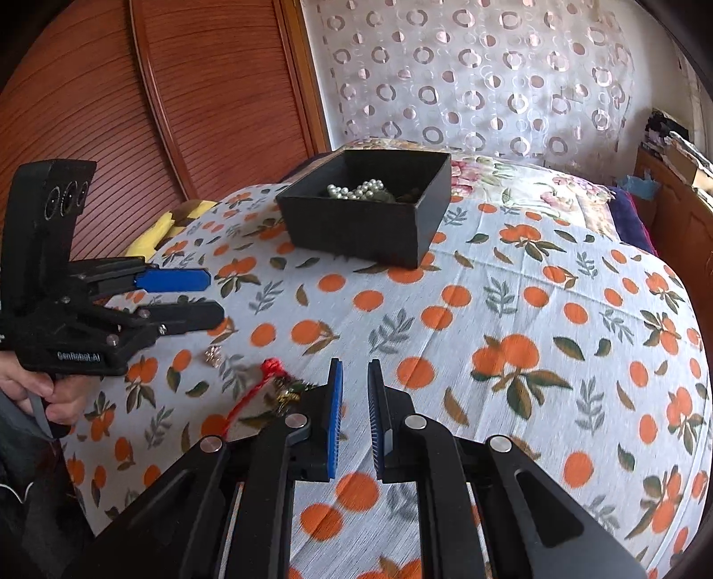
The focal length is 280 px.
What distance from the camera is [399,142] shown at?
1254 millimetres

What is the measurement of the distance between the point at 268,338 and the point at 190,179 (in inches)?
34.43

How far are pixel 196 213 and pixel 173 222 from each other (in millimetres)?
61

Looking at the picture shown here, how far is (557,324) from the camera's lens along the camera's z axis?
15.1cm

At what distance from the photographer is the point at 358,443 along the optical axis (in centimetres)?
12.8

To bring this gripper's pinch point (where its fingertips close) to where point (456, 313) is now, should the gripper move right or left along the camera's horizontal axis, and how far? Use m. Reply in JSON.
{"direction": "right", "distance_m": 0.066}

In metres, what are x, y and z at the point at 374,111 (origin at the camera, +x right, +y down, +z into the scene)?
(0.151, -1.469, 1.769)

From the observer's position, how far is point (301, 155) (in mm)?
1208

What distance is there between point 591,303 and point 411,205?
0.523ft

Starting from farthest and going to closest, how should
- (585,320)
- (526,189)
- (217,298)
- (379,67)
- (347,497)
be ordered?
(379,67) > (526,189) > (217,298) > (585,320) > (347,497)

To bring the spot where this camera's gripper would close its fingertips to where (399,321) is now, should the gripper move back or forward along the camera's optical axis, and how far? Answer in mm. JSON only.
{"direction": "forward", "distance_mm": 49}

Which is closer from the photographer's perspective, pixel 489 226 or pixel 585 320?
pixel 585 320

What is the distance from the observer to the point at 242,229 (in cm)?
31.7

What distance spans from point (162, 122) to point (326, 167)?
30.51 inches

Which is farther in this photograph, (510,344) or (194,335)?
(194,335)

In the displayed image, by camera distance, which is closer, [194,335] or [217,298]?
[194,335]

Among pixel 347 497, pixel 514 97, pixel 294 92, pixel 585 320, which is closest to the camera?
pixel 347 497

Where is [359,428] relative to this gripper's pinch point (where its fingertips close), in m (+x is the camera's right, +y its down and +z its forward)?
(0.001, 0.031, 0.005)

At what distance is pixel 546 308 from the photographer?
0.161 meters

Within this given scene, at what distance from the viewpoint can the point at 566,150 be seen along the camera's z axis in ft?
4.105

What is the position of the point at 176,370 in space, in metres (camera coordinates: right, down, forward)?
(-0.141, 0.056, 0.179)

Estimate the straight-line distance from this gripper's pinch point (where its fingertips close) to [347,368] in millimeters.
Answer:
33

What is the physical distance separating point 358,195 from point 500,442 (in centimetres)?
24.6

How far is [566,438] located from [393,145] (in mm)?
1382

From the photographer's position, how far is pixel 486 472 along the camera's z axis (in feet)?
0.197

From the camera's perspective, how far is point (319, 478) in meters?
0.065

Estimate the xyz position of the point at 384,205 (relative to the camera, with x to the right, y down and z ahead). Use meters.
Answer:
(0.020, -0.064, 0.178)
